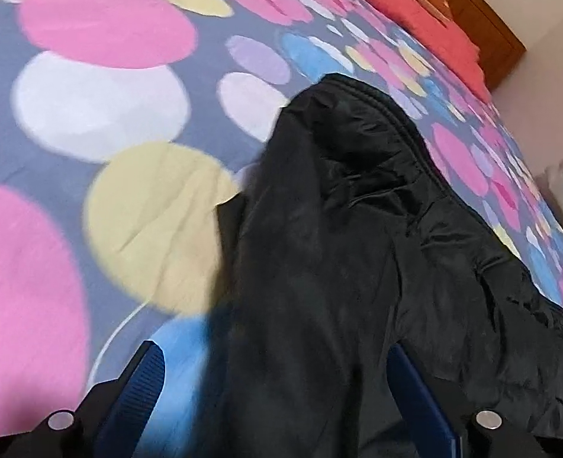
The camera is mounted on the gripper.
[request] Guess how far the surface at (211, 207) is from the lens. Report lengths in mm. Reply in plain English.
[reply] From the lens, the surface at (211, 207) is about 209 millimetres away.
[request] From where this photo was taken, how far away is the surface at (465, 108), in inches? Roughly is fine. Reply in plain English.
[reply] Seen from the camera, the surface at (465, 108) lies at a depth of 36 inches.
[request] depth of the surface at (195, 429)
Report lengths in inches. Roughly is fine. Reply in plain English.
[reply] The surface at (195, 429) appears at a camera distance of 5 inches.
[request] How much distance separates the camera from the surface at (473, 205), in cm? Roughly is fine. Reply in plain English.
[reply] The surface at (473, 205) is at a depth of 51 centimetres.
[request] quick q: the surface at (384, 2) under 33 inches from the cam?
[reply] No
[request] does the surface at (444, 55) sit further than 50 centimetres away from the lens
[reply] Yes
